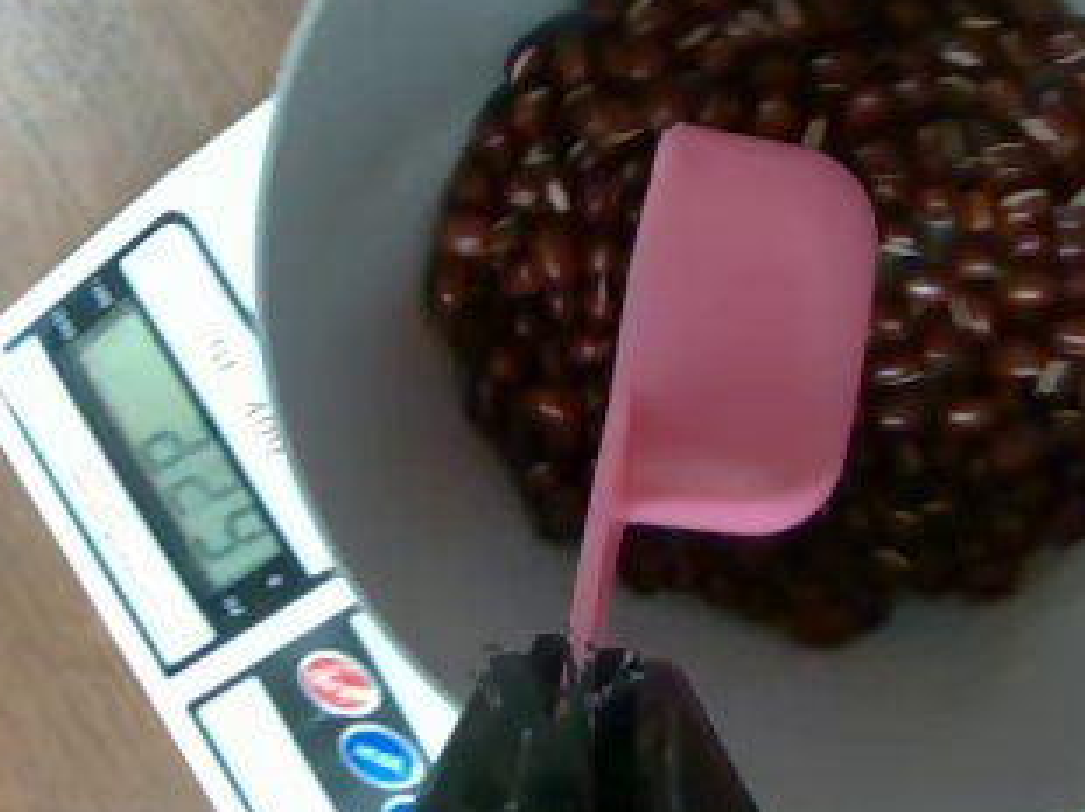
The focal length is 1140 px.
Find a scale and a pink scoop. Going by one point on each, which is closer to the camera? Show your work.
Scale: at (113, 369), depth ≈ 20.3 cm
Pink scoop: at (750, 253), depth ≈ 11.3 cm
Comparison: 11.3 < 20.3
Closer: pink scoop
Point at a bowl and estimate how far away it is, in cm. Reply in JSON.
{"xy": [953, 740], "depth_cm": 12.6}
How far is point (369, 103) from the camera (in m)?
0.130
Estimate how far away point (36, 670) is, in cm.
23.0
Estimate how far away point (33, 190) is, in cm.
22.5
